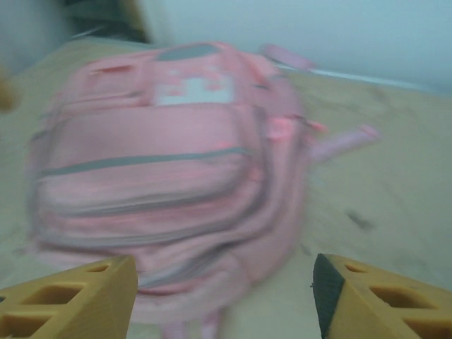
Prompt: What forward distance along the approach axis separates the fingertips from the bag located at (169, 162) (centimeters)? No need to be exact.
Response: Around 20 cm forward.

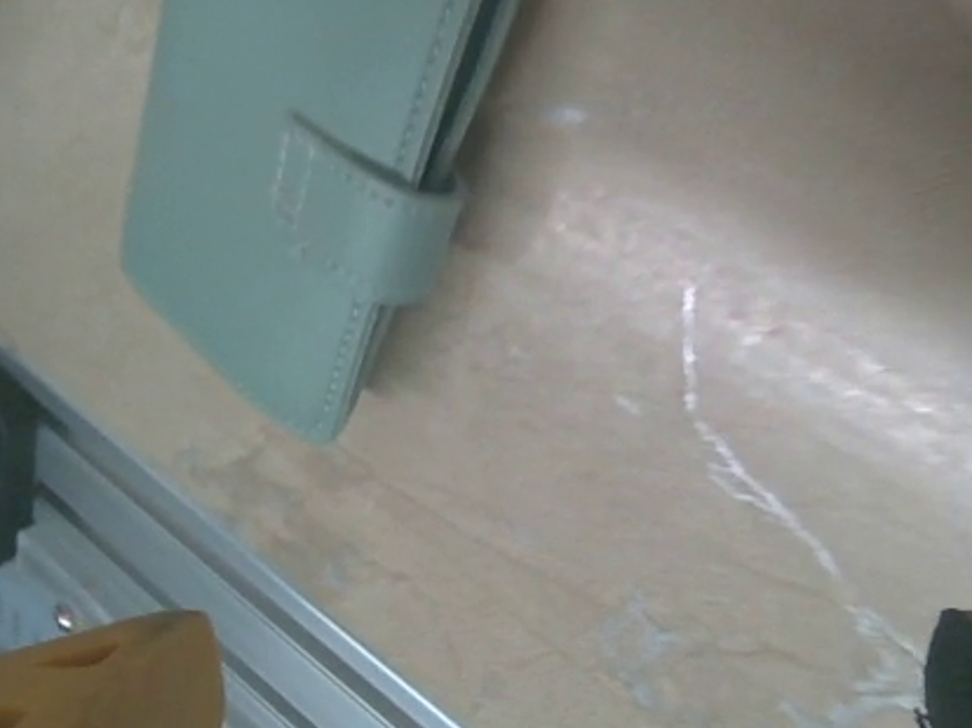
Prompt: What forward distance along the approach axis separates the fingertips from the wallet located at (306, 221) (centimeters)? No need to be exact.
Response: Around 9 cm forward.

